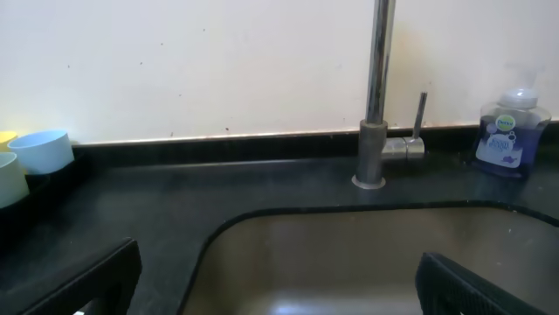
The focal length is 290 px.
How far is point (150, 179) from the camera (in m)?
0.446
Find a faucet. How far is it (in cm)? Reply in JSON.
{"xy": [379, 149], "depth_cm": 37.0}
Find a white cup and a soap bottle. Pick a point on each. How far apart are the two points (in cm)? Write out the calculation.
White cup: at (14, 191), depth ≈ 39.5 cm
Soap bottle: at (515, 121), depth ≈ 35.1 cm
Offset across the image ≈ 67.1 cm
Depth offset = 39.5 - 35.1 = 4.4 cm
Straight-line distance = √(offset across the image² + depth offset²) = √(67.1² + 4.4²) = 67.2 cm
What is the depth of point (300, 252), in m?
0.302
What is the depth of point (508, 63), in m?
0.462
